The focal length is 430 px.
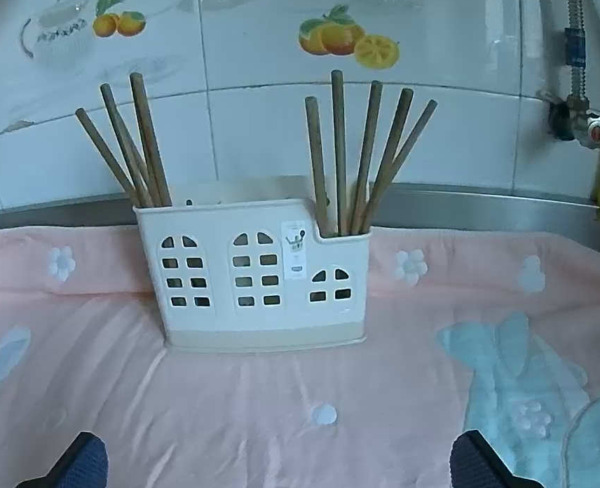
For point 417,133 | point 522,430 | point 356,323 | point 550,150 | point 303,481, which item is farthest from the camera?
point 550,150

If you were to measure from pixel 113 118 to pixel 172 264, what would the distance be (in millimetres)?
133

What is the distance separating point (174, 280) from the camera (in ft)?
1.186

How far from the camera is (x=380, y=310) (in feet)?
1.441

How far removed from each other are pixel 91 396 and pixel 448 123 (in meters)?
0.438

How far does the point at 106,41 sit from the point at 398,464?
1.638ft

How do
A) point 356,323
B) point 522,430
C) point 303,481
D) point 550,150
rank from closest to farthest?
point 303,481 < point 522,430 < point 356,323 < point 550,150

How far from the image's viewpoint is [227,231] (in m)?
0.338

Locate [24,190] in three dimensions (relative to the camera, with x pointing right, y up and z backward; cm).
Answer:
(-36.7, 8.7, -49.7)

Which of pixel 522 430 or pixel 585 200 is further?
pixel 585 200

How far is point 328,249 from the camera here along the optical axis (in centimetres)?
35.3

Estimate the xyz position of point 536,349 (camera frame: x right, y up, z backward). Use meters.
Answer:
(0.234, -0.094, -0.369)

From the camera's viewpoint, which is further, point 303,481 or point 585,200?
point 585,200

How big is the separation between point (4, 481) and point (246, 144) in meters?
0.398

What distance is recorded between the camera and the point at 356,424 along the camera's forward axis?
299mm

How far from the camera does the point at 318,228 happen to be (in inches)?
13.38

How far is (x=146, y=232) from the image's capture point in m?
0.342

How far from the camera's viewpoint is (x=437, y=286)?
0.454m

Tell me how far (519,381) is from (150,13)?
1.682 ft

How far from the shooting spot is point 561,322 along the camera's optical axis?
399 mm

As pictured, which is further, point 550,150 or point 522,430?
point 550,150

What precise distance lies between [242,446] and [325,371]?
10.4cm

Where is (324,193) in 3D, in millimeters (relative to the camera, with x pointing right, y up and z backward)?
(18, 37, -311)
